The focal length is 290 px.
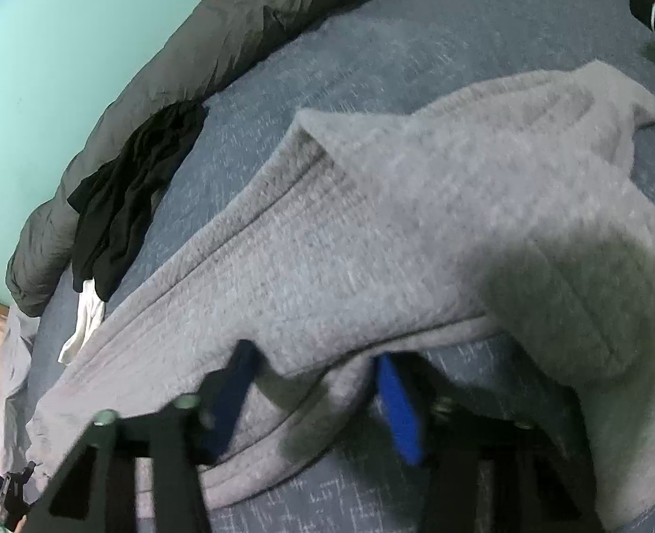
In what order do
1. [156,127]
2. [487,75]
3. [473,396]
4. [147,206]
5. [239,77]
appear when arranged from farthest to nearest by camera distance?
[239,77]
[156,127]
[147,206]
[487,75]
[473,396]

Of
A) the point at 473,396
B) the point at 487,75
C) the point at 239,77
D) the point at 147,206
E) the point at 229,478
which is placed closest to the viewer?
the point at 473,396

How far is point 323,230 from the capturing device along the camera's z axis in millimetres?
147

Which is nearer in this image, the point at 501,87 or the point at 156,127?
the point at 501,87

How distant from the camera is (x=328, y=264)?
13.7cm

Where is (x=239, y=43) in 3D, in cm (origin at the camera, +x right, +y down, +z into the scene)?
(-17.0, -45.1, 43.5)

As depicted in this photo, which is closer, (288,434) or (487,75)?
(288,434)

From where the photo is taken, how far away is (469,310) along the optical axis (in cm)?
9.8

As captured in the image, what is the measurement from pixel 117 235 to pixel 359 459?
16.92 inches

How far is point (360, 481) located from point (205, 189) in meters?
0.31

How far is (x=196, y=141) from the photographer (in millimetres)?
428

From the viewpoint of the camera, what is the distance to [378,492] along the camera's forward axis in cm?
9.2

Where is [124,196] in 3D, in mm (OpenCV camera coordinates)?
(-352, -124, 401)

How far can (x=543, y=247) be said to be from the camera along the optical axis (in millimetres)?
85

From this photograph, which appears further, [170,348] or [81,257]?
[81,257]

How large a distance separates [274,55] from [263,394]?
604 mm

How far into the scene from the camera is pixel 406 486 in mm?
88

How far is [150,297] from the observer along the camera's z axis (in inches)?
7.62

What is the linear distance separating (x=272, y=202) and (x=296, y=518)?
0.567ft

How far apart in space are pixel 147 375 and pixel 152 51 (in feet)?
2.84

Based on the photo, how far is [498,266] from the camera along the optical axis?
0.09 m

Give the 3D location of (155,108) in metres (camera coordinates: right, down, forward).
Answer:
(-0.370, -0.349, 0.476)
